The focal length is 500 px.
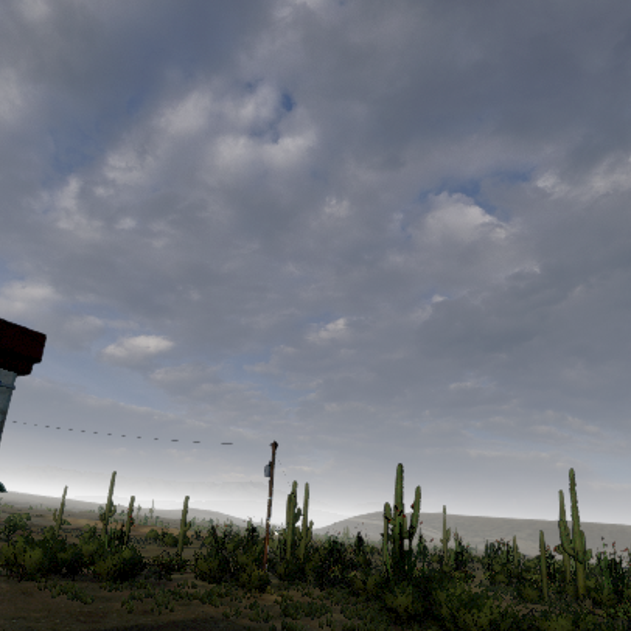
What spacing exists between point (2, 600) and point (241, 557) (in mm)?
15187

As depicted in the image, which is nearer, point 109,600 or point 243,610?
point 109,600

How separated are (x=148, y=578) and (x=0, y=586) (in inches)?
331

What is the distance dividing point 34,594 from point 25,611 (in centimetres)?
315

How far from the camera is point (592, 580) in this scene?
164 feet

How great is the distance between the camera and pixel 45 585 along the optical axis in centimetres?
1847

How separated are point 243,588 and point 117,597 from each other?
724 centimetres

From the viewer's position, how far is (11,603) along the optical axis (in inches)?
621

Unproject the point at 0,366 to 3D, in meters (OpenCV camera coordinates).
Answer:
(-1.82, 0.30, 2.68)

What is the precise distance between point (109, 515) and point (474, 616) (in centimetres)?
5783

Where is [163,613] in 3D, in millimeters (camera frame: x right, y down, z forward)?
(-5875, 11504, 17592)

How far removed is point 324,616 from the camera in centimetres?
2115

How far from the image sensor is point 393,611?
21017mm

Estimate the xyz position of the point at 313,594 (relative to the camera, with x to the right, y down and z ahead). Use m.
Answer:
(-0.23, 14.83, 25.00)

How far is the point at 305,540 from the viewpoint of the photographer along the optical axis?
1502 inches

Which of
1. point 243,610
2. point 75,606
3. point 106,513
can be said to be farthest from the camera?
point 106,513

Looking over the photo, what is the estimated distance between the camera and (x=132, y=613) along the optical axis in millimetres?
17045

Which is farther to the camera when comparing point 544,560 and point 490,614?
point 544,560

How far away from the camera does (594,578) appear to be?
50.1 metres

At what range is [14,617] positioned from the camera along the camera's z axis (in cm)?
1386

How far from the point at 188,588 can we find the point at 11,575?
8251 millimetres

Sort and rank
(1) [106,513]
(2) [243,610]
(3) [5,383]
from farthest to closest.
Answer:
1. (1) [106,513]
2. (2) [243,610]
3. (3) [5,383]
